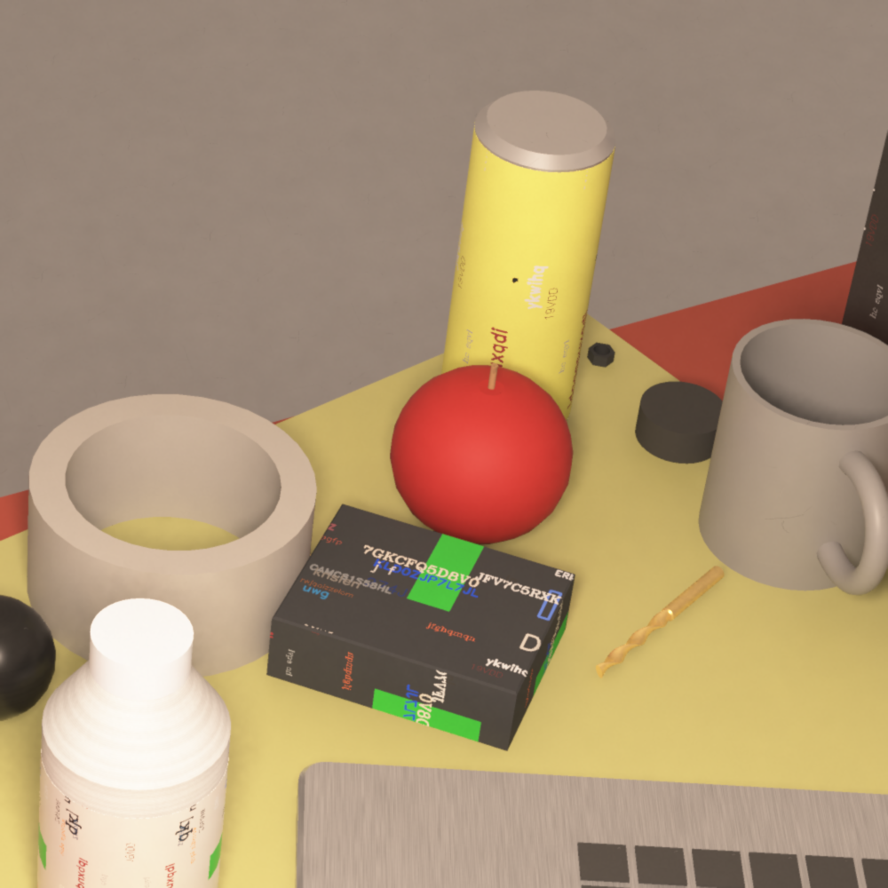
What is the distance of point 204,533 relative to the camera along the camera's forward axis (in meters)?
1.048

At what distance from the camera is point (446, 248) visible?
2789 millimetres

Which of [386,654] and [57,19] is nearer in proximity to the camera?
[386,654]

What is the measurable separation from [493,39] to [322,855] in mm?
2293

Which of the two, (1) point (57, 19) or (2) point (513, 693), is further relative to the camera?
(1) point (57, 19)

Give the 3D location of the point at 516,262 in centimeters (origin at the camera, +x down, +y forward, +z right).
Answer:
(-6.8, 105.4, 2.7)

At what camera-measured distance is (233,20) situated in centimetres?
309.6

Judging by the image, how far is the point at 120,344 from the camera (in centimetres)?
260.6

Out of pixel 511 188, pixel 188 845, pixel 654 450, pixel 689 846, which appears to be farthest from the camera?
pixel 654 450

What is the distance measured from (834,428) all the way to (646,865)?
18.6 cm

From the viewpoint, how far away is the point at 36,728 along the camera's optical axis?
0.958 metres

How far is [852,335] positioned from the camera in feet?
3.485

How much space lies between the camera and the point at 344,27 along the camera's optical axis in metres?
3.111

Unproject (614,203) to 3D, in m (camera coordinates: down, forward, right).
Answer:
(-0.246, 2.886, 0.175)

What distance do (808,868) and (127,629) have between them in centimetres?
25.0

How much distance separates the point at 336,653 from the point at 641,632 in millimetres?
120

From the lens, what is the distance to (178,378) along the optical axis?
2573 millimetres
